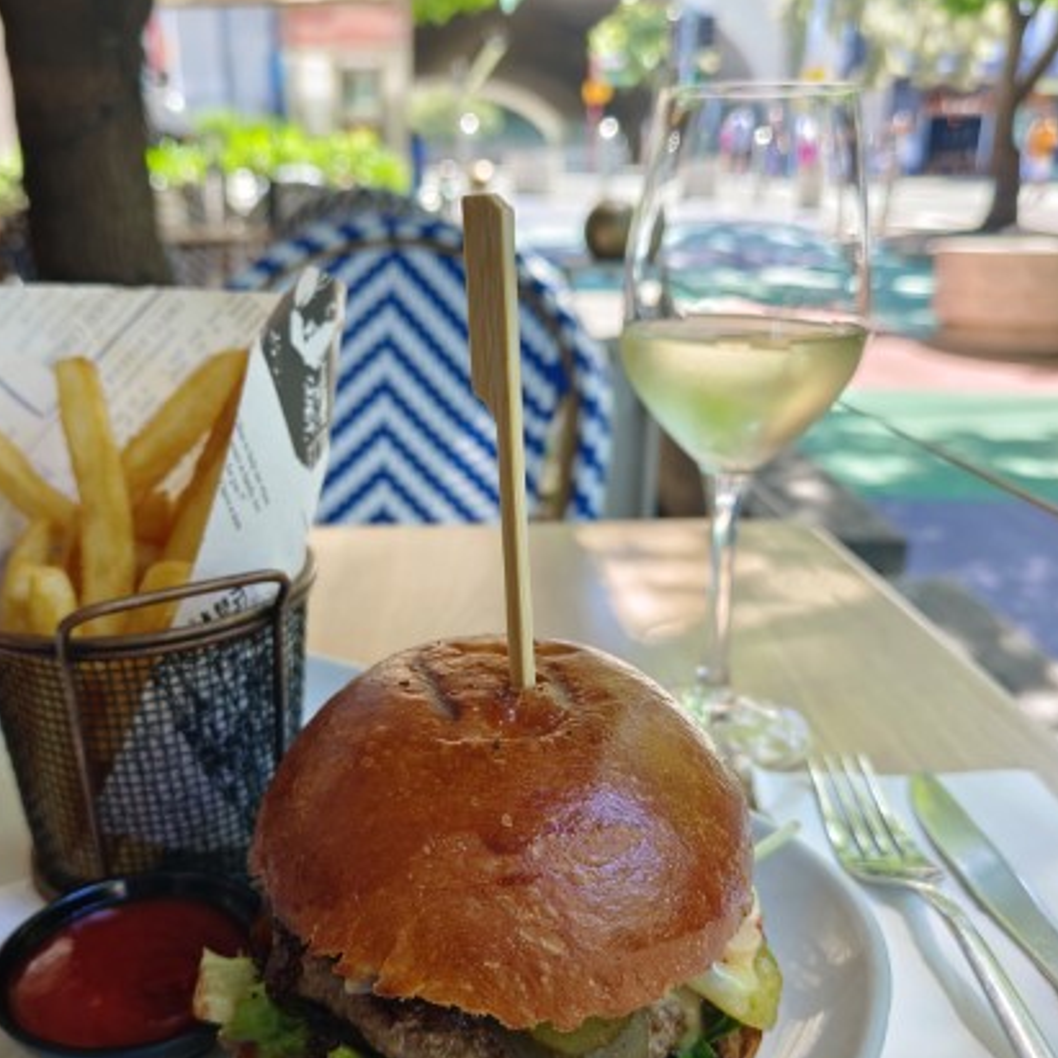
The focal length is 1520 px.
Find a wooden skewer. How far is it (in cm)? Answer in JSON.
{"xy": [503, 400], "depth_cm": 31.8}
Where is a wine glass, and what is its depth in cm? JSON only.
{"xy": [745, 320], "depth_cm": 49.5}
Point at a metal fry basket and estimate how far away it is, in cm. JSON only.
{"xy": [148, 727], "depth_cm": 41.4}
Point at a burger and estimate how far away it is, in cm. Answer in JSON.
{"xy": [505, 943], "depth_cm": 30.3}
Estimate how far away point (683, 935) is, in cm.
31.5
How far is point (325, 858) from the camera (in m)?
0.323
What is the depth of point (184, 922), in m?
0.385
